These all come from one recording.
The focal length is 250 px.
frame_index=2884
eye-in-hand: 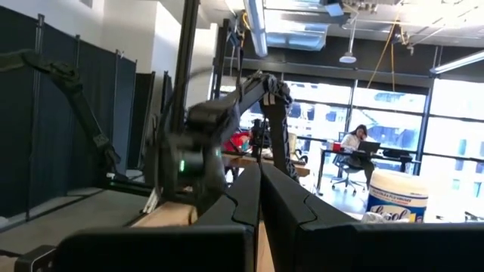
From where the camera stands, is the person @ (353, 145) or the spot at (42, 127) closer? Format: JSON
{"value": "spot at (42, 127)"}

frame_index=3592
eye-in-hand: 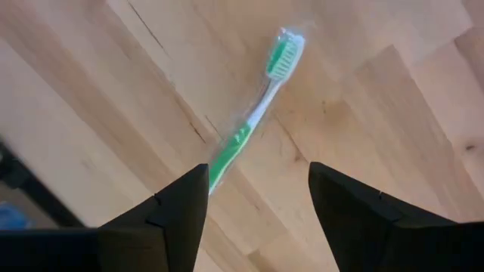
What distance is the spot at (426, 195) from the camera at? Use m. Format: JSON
{"value_m": 0.20}

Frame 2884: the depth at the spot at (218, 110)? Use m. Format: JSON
{"value_m": 0.38}

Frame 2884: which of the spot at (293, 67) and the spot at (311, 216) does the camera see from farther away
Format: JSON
{"value": "spot at (293, 67)"}

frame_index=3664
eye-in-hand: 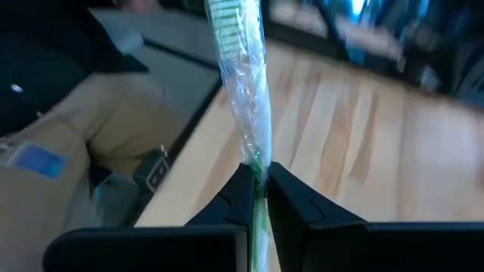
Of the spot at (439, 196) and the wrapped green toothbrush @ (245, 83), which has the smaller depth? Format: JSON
{"value": "wrapped green toothbrush @ (245, 83)"}

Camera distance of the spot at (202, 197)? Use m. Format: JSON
{"value_m": 0.39}

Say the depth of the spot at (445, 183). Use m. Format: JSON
{"value_m": 0.44}

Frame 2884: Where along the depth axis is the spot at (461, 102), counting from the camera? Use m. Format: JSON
{"value_m": 3.86}

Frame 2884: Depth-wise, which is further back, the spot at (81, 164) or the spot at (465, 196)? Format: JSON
{"value": "spot at (465, 196)"}

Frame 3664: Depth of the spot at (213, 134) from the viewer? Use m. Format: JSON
{"value_m": 0.45}

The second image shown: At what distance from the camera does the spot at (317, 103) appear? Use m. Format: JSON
{"value_m": 0.18}

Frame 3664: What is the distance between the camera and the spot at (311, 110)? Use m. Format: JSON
{"value_m": 0.50}

